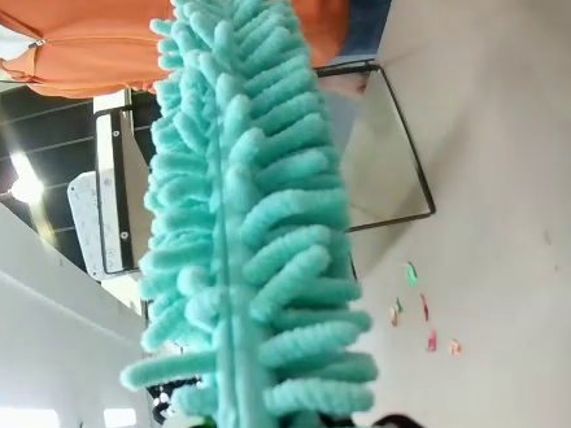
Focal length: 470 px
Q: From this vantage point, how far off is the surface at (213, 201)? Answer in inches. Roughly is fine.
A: 5in
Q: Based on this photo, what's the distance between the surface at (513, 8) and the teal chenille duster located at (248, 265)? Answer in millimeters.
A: 296mm
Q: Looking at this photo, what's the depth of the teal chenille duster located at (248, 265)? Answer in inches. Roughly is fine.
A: 4in
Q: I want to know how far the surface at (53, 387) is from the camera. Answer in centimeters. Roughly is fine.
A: 305cm
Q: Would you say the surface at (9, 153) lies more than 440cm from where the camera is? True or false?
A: True
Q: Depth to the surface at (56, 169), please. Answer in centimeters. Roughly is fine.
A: 565cm
